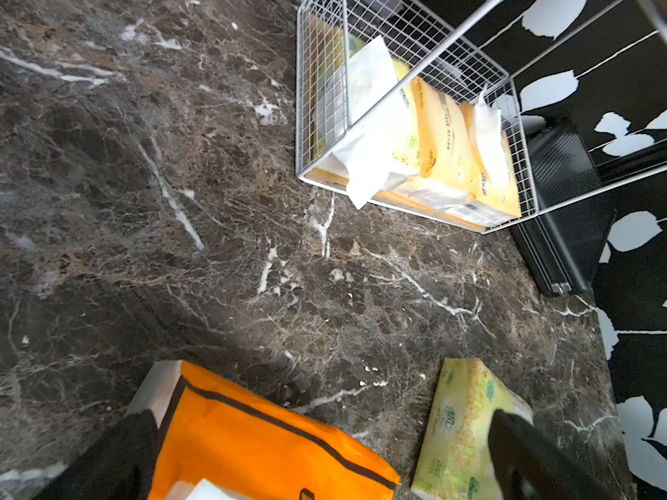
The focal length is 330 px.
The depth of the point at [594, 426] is 0.527 m.
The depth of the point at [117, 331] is 0.205 m.
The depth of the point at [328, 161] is 0.281 m.
